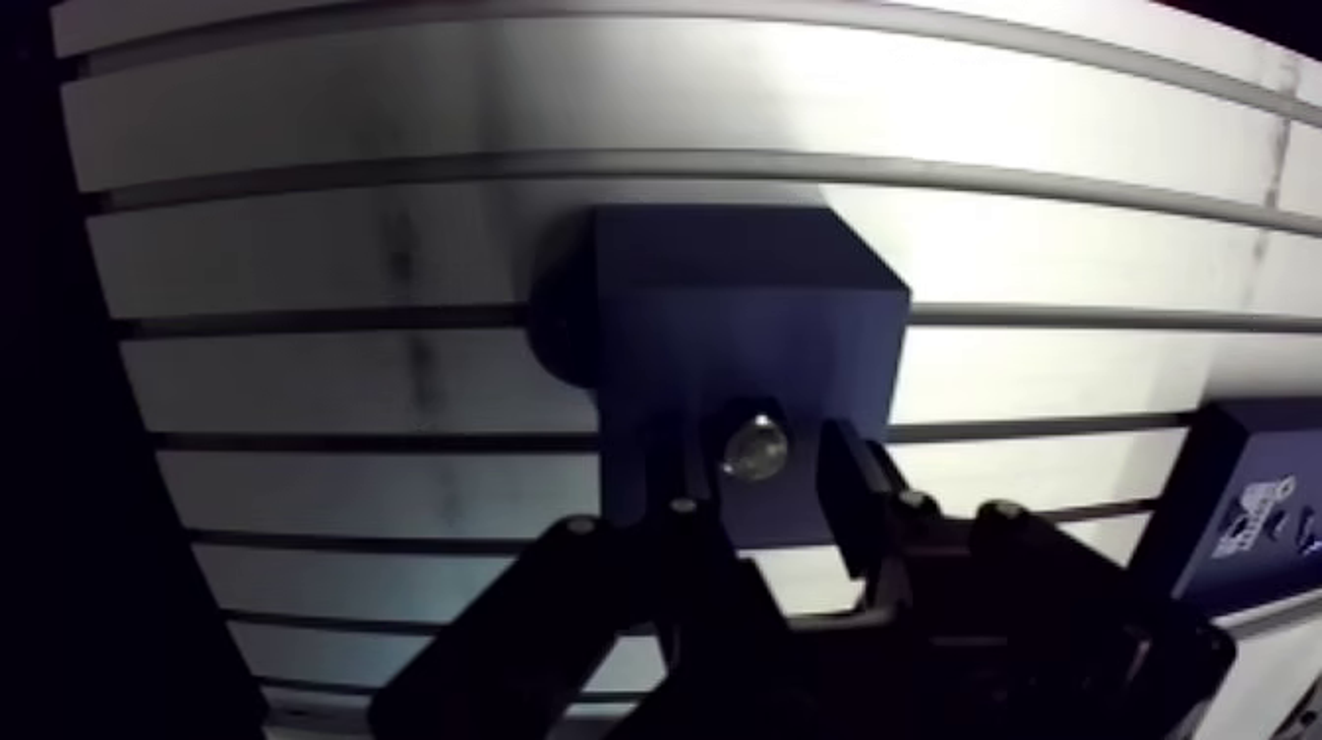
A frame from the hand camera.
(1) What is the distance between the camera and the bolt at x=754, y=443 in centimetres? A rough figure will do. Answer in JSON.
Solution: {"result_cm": 18}
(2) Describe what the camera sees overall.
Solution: A dark gripper reaches in from the bottom of the view toward a dark blue block with a shiny rounded piece at its front. The block is on a pale, slotted surface, with bright light to one side and shadow on the other. Part of another dark blue object with pale markings shows at the right edge.
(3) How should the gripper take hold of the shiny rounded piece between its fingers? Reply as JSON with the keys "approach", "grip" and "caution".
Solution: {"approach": "keep the open fingers on either side of the shiny piece and line them up with it", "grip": "close both fingers gently and evenly on its sides", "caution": "avoid knocking the block behind it, and check whether the piece is fixed before pulling"}
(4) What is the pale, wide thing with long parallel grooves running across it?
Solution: A slotted panel or work surface
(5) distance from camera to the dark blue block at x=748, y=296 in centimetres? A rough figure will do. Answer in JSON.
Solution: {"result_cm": 17}
